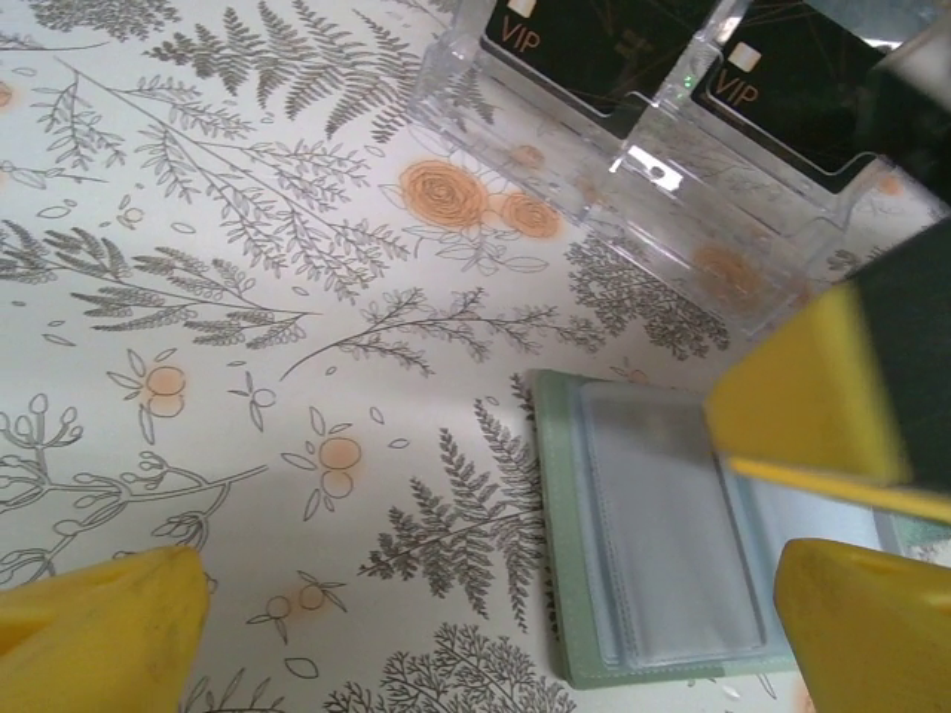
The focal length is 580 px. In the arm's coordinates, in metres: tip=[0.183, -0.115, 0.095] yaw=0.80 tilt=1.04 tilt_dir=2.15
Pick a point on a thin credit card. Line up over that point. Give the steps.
Thin credit card: at (788, 80)
Where the gripper would land: (386, 631)
Error right in the picture ~ 0.150 m
Error up in the picture ~ 0.220 m
Picture right, in the arm's axes = (cos(yaw), sin(yaw)) = (cos(0.80), sin(0.80)) = (0.697, 0.717)
Picture up, in the arm's axes = (-sin(yaw), cos(yaw)) = (-0.717, 0.697)
Move = error right * picture right + error up * picture up = 0.150 * (0.697, 0.717) + 0.220 * (-0.717, 0.697) = (-0.053, 0.261) m
New position = tip + move = (0.183, -0.115) + (-0.053, 0.261) = (0.130, 0.146) m
Distance to move = sqrt((-0.053)**2 + 0.261**2) = 0.266 m
Lined up before moving (within 0.02 m)? 0.266 >= 0.02, so no
